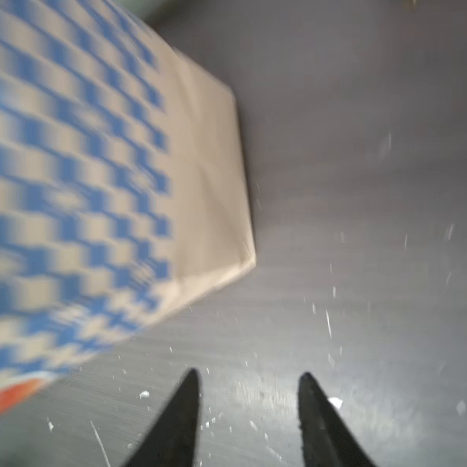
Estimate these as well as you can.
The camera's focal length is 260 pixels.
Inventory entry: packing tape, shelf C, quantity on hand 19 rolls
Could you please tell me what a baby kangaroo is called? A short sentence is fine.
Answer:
A baby kangaroo is called a joey.
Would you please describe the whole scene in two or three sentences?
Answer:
A tan package, like a paper bag or box, with a blue checked pattern is at the upper left, slightly blurred. It is on a dark grey surface marked with white scratches and specks. Two dark gripper fingers, set apart from each other, reach in from the bottom edge.
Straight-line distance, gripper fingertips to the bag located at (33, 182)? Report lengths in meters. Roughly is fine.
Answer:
About 0.11 metres
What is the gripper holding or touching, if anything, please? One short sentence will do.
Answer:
The gripper does not appear to be holding or touching anything.
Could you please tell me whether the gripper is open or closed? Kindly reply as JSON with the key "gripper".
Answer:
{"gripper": "open"}
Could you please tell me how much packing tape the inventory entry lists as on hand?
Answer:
The entry lists 19 rolls of packing tape on hand.
